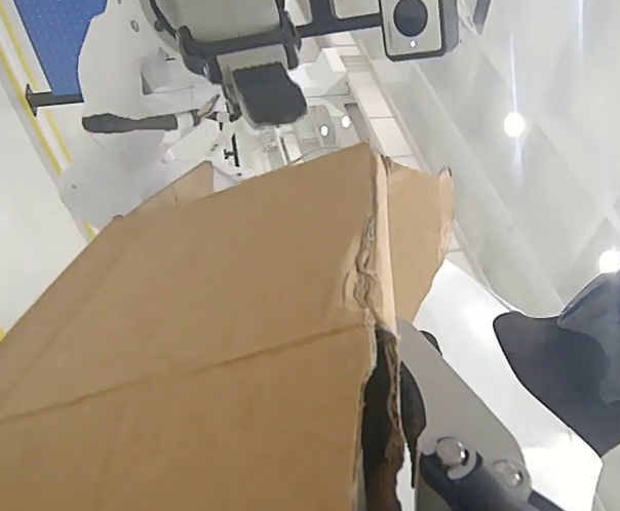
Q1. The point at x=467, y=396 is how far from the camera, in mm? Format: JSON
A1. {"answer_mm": 99}

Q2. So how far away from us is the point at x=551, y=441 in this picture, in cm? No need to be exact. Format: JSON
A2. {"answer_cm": 31}

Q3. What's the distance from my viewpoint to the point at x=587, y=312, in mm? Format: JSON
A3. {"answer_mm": 380}

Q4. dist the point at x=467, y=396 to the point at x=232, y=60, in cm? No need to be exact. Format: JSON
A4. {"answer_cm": 19}

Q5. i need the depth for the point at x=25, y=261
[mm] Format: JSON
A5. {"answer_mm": 2645}

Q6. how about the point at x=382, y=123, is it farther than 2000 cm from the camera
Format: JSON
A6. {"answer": false}

